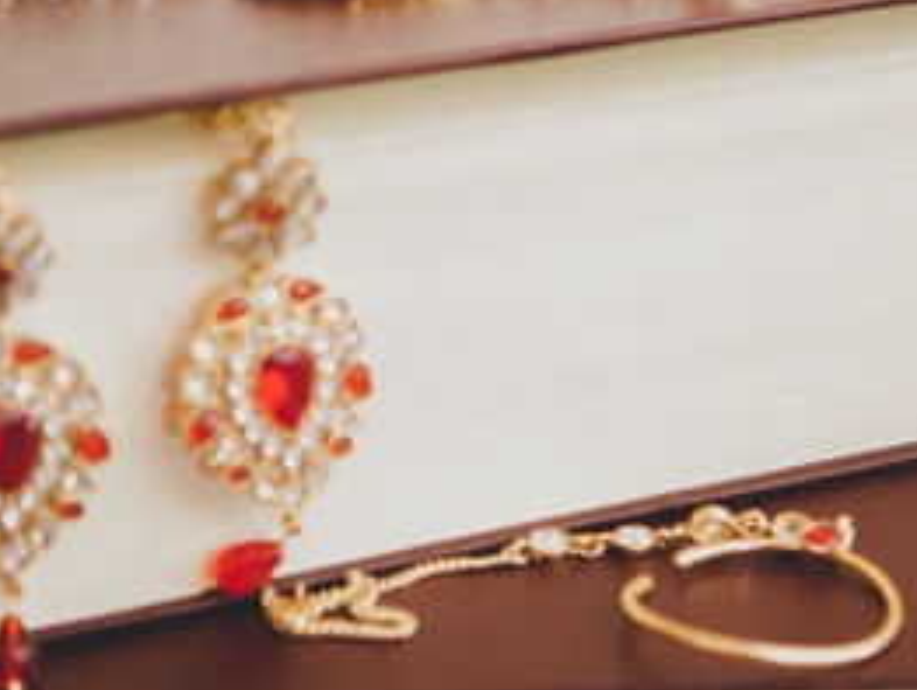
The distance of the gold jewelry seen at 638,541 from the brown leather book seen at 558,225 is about 5 centimetres.
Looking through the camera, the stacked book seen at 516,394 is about 57 centimetres away.
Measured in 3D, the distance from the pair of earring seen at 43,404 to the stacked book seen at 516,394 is 9 centimetres.
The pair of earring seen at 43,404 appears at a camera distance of 52 centimetres.
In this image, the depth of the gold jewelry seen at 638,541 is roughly 56 centimetres.
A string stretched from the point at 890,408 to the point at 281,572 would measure 12 centimetres.
